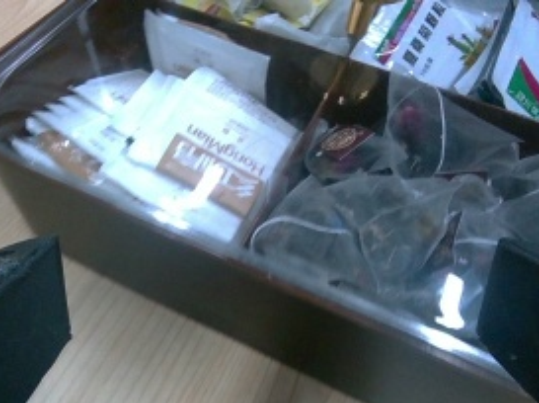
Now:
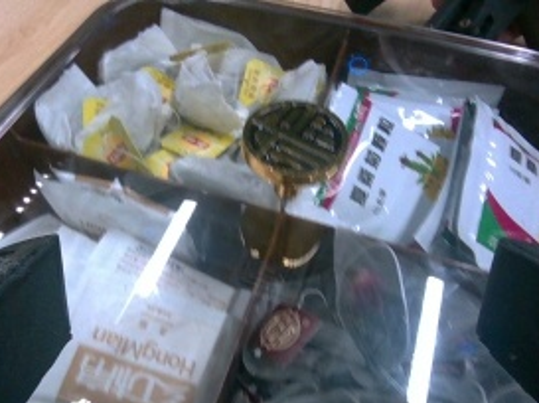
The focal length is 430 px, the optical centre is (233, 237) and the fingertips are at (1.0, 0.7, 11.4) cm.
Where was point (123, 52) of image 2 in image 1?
out of view
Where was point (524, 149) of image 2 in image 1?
out of view
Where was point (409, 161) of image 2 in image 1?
[455, 40]
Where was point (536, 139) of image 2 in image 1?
out of view
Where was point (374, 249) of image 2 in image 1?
[422, 89]
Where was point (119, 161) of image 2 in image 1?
[215, 12]
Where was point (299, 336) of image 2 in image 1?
[354, 141]
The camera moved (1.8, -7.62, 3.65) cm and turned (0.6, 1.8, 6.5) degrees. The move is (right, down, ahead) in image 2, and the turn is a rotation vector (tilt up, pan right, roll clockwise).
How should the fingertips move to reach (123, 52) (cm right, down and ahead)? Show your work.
Same point in image 1: out of view, so can't triangulate
Depth ≈ 22.6 cm
Right of the camera = (x - centre x) · depth / focal length = (123 - 233) · 22.6 / 430 = -5.8 cm
Down from the camera = (y - centre y) · depth / focal length = (52 - 237) · 22.6 / 430 = -9.7 cm
From the fingertips = (right, down, depth) - fingertips = (-5.8, -9.7, 22.6) - (1.0, 0.7, 11.4) = (-6.8, -10.4, 11.2) cm
Is that point where the fingertips would close? no
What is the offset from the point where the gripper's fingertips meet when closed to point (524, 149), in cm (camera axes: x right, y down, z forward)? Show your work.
Same point in image 1: out of view, so can't triangulate
Depth ≈ 18.6 cm
Right of the camera = (x - centre x) · depth / focal length = (524 - 233) · 18.6 / 430 = 12.6 cm
Down from the camera = (y - centre y) · depth / focal length = (149 - 237) · 18.6 / 430 = -3.8 cm
From the fingertips = (right, down, depth) - fingertips = (12.6, -3.8, 18.6) - (1.0, 0.7, 11.4) = (11.6, -4.5, 7.2) cm
Is that point where the fingertips would close? no
